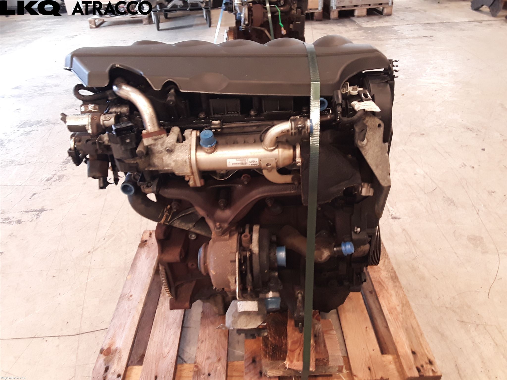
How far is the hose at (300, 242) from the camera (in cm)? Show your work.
Edge pixels: (277, 236), (332, 254)
Actual size ≈ 12.3 cm
Size in pixels = √((332 − 277)² + (254 − 236)²) = 58 px
Focal length ≈ 410 px
Distance from the camera = focal length × actual size / size in pixels = 410 × 12.3 / 58 = 86.9 cm
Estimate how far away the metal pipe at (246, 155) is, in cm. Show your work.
Edge pixels: (196, 158), (295, 155)
Actual size ≈ 18.7 cm
Size in pixels = √((295 − 196)² + (158 − 155)²) = 99 px
Distance from the camera = focal length × actual size / size in pixels = 410 × 18.7 / 99 = 77.4 cm
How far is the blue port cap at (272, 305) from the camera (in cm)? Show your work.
Edge pixels: (265, 304), (280, 304)
Actual size ≈ 3.4 cm
Size in pixels = 280 − 265 = 15 px
Distance from the camera = focal length × actual size / size in pixels = 410 × 3.4 / 15 = 92.9 cm
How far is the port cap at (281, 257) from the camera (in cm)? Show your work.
Edge pixels: (280, 246), (281, 266)
Actual size ≈ 4.0 cm
Size in pixels = √((281 − 280)² + (266 − 246)²) = 20 px
Distance from the camera = focal length × actual size / size in pixels = 410 × 4.0 / 20 = 82.0 cm
